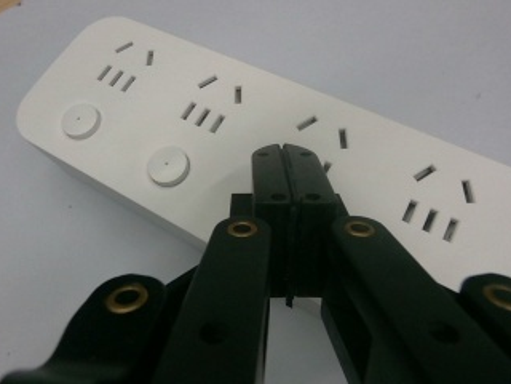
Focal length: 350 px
Which border of the image, right or left, is nearer to the round button at (168, 162)?
Answer:
left
Poking the white plastic power strip so it moves away from the image's vertical centre line: left or right side?
Answer:
right
